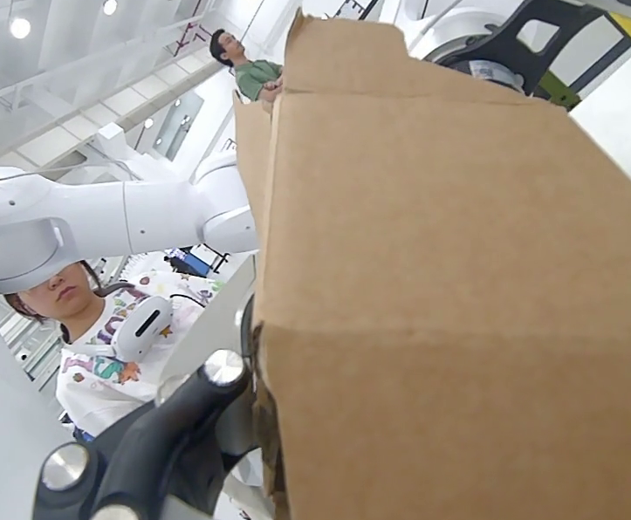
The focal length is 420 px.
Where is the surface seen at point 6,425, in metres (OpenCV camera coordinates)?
(-0.265, 0.142, 0.337)

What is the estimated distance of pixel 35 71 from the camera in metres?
4.75

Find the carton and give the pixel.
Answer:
(513, 366)

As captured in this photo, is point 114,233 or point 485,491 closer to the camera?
point 485,491

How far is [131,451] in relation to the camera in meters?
0.07

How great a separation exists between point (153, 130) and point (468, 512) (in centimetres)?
679.8

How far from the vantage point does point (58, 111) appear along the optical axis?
522.4cm

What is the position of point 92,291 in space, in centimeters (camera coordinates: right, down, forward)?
(-51.0, 7.0, 92.4)

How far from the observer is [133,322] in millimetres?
880

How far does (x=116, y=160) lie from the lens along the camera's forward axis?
561.0cm

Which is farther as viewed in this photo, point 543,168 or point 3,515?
point 3,515

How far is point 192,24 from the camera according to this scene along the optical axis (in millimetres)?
6470

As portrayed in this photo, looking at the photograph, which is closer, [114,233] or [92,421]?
[114,233]

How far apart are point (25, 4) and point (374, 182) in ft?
20.00

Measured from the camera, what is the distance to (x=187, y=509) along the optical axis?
6.3 cm

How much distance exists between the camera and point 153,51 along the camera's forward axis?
609.6 centimetres

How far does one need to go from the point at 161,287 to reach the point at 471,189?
1.00 metres
